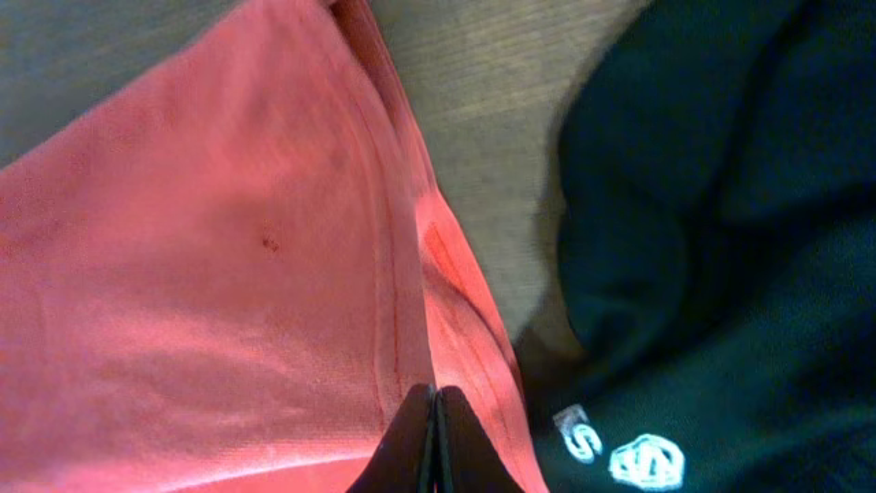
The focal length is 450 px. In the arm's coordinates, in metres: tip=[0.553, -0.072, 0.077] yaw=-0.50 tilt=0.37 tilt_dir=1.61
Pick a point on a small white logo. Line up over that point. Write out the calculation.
Small white logo: at (646, 466)
Where the gripper would land: (473, 314)
Error right in the image ≈ 0.060 m
Error up in the image ≈ -0.043 m
Image right, in the arm's axes = (cos(yaw), sin(yaw)) = (cos(-0.50), sin(-0.50)) = (0.878, -0.479)
Image up, in the arm's axes = (-sin(yaw), cos(yaw)) = (0.479, 0.878)
Move = error right × image right + error up × image up = 0.060 × (0.878, -0.479) + (-0.043) × (0.479, 0.878) = (0.032, -0.066) m
New position = tip + move = (0.553, -0.072) + (0.032, -0.066) = (0.585, -0.138) m
Length of the move = √(0.032² + (-0.066)²) = 0.073 m
Lined up already (within 0.02 m)? 0.073 ≥ 0.02, so no
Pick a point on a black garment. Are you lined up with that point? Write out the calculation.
Black garment: at (719, 136)
Where the gripper would land: (473, 314)
Error right in the image ≈ 0.080 m
Error up in the image ≈ 0.065 m
Image right, in the arm's axes = (cos(yaw), sin(yaw)) = (cos(-0.50), sin(-0.50)) = (0.878, -0.479)
Image up, in the arm's axes = (-sin(yaw), cos(yaw)) = (0.479, 0.878)
Move = error right × image right + error up × image up = 0.080 × (0.878, -0.479) + 0.065 × (0.479, 0.878) = (0.101, 0.019) m
New position = tip + move = (0.553, -0.072) + (0.101, 0.019) = (0.654, -0.053) m
Length of the move = √(0.101² + 0.019²) = 0.103 m
Lined up (within 0.02 m)? 0.103 ≥ 0.02, so no
